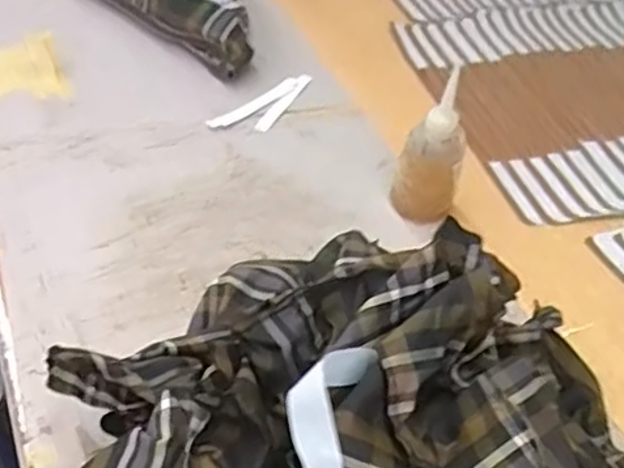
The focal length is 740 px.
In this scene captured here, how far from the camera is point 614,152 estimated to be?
2.891 ft

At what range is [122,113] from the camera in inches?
33.18

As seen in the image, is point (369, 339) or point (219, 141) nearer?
point (369, 339)

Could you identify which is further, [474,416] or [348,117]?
[348,117]

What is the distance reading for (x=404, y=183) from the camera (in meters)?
0.753

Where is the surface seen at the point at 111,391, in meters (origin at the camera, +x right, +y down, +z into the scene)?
(-0.136, 0.107, 0.490)

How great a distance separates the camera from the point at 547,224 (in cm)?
79.7

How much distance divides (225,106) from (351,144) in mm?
157

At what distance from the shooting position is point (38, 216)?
2.293ft

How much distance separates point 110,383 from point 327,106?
20.60 inches

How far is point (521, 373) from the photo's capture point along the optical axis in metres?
0.474

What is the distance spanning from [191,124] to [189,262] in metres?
0.225

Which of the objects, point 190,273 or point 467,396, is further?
point 190,273

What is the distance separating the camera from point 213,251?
70.4 centimetres

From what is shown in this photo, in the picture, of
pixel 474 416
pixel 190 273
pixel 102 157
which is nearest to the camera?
pixel 474 416

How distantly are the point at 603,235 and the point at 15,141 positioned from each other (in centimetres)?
63.0

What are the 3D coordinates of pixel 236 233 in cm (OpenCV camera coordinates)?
(-7.5, 0.0, 72.9)

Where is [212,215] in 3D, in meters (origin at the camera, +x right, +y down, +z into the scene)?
(-0.101, -0.019, 0.747)

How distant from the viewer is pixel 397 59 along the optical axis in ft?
3.292

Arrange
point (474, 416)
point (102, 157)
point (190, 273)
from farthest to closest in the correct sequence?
point (102, 157)
point (190, 273)
point (474, 416)

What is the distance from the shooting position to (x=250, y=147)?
83.5 cm

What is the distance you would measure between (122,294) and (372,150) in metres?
0.349

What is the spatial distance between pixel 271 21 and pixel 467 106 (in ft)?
0.973
